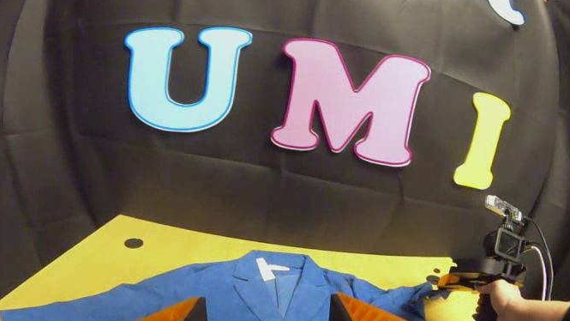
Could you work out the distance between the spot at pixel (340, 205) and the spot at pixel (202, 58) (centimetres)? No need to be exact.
About 55 centimetres.
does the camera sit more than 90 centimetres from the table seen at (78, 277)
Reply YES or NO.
NO.
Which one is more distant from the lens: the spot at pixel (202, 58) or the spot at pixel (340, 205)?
The spot at pixel (340, 205).
